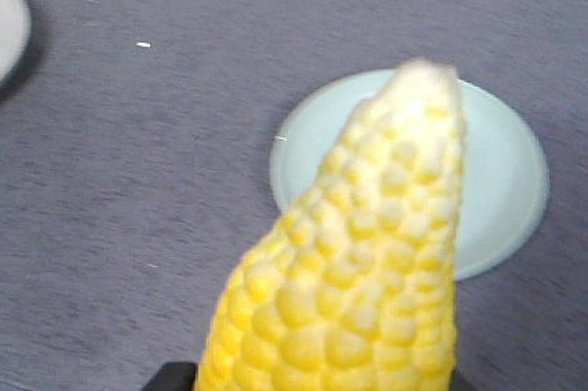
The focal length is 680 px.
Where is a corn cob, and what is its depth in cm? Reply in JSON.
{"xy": [321, 387], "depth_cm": 9.3}
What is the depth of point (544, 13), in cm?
63.0
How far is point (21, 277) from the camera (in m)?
0.490
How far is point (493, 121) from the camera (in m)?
0.537
